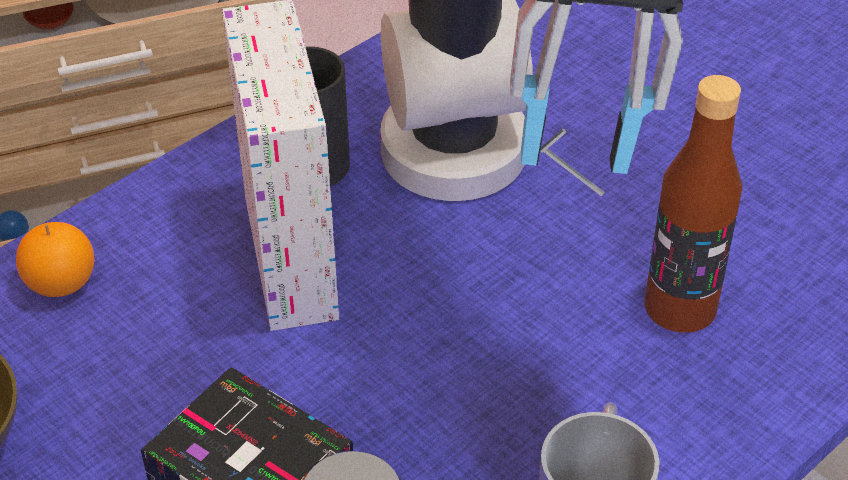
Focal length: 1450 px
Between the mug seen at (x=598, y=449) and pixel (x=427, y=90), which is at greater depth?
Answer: pixel (x=427, y=90)
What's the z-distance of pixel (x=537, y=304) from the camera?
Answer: 120.6 cm
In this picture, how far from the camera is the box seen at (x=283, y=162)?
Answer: 106.2 cm
